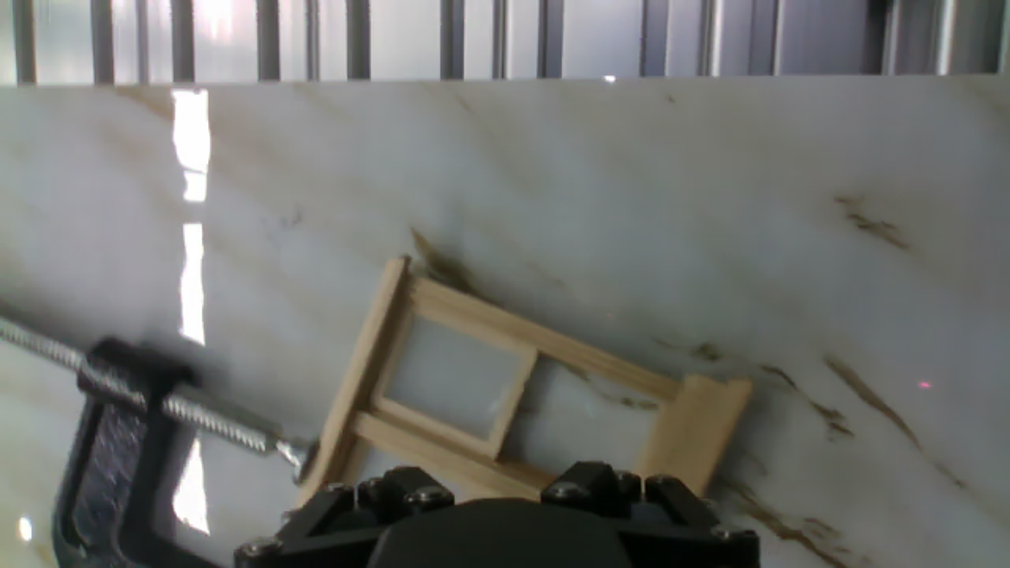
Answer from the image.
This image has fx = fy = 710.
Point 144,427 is 2.0 centimeters above the table.
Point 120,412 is 2.0 centimeters above the table.
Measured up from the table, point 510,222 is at 0.0 centimeters.
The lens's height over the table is 28.6 centimeters.
